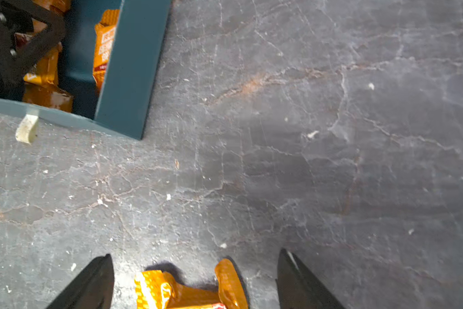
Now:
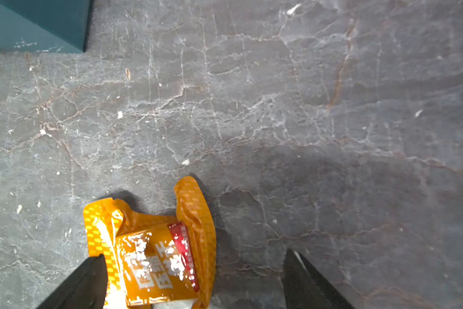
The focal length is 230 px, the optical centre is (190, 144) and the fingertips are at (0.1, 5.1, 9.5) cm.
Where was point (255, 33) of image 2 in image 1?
[282, 148]
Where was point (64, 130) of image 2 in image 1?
[119, 202]
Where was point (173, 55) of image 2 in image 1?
[215, 154]
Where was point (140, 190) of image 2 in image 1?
[183, 264]
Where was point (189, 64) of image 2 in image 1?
[228, 164]
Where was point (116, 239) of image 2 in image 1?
out of view
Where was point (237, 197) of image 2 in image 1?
[266, 282]
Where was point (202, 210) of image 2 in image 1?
[238, 292]
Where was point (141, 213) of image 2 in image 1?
[184, 285]
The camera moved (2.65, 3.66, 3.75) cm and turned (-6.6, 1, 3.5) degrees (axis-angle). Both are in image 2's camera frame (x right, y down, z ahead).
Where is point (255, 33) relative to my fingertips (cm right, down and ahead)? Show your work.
Same point in image 1: (282, 148)
Lens distortion: small, but non-square pixels can throw off triangulation
Depth by eye ~ 12.6 cm
Right of the camera ~ 3.5 cm
Down from the camera ~ -5.6 cm
Offset = (right, down, depth) - fingertips = (3.5, -5.6, 12.6) - (0.1, 5.1, 9.5) = (3.4, -10.7, 3.1) cm
Between the fingers? no
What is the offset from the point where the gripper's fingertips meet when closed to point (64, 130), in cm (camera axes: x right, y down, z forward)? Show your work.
Same point in image 1: (119, 202)
Lens distortion: small
Corrected for the turn = (119, 202) rotated by (6.6, -1, -3.5) degrees = (119, 179)
Parallax in x = 119 - 64 = 55 px
Pixels from centre = 119 - 190 = -71 px
Depth = (focal length * move right - pixels from centre * move ahead) / parallax = (230 * 2.65 - (-71) * 3.75) / 55 = (609.5 - (-266.25)) / 55 = 875.75 / 55 = 15.9 cm
Right of the camera = (x - centre x) * depth / focal length = (64 - 190) * 15.9 / 230 = -8.7 cm
Down from the camera = (y - centre y) * depth / focal length = (130 - 144) * 15.9 / 230 = -1.0 cm
Offset = (right, down, depth) - fingertips = (-8.7, -1.0, 15.9) - (0.1, 5.1, 9.5) = (-8.8, -6.1, 6.4) cm
Between the fingers? no
